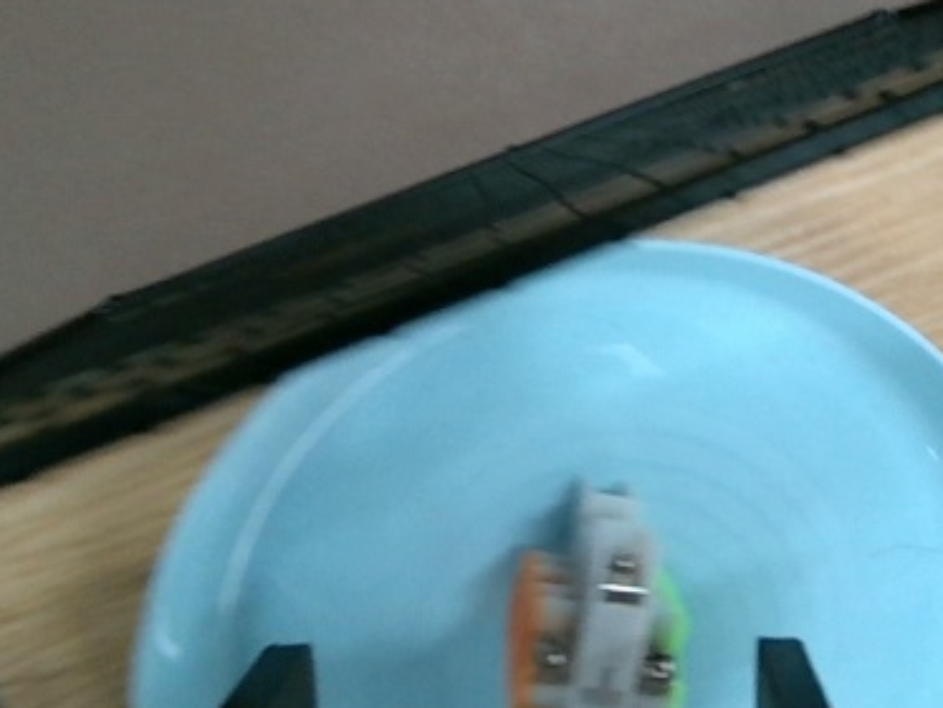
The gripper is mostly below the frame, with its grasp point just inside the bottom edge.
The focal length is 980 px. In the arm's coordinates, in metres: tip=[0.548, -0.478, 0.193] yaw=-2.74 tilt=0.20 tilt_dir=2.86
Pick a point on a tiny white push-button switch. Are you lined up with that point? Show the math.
Tiny white push-button switch: at (590, 696)
Going straight down, the gripper lands at: (532, 647)
Offset right in the picture ≈ 0.009 m
Offset up in the picture ≈ -0.008 m
Picture right, in the arm's axes = (cos(yaw), sin(yaw)) = (cos(-2.74), sin(-2.74)) = (-0.920, -0.391)
Picture up, in the arm's axes = (-sin(yaw), cos(yaw)) = (0.391, -0.920)
Move = offset right * picture right + offset up * picture up = 0.009 * (-0.920, -0.391) + (-0.008) * (0.391, -0.920) = (-0.011, 0.004) m
Goal = tip + move = (0.548, -0.478) + (-0.011, 0.004) = (0.537, -0.474) m
Distance to move = sqrt((-0.011)^2 + 0.004^2) = 0.012 m
Lined up (within 0.02 m)? 0.012 < 0.02, so yes
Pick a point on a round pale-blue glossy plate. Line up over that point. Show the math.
Round pale-blue glossy plate: at (868, 453)
Going straight down, the gripper lands at: (532, 647)
Offset right in the picture ≈ 0.073 m
Offset up in the picture ≈ 0.022 m
Picture right, in the arm's axes = (cos(yaw), sin(yaw)) = (cos(-2.74), sin(-2.74)) = (-0.920, -0.391)
Picture up, in the arm's axes = (-sin(yaw), cos(yaw)) = (0.391, -0.920)
Move = offset right * picture right + offset up * picture up = 0.073 * (-0.920, -0.391) + 0.022 * (0.391, -0.920) = (-0.059, -0.049) m
Goal = tip + move = (0.548, -0.478) + (-0.059, -0.049) = (0.489, -0.527) m
Distance to move = sqrt((-0.059)^2 + (-0.049)^2) = 0.077 m
Lined up before the move (within 0.02 m)? 0.077 >= 0.02, so no
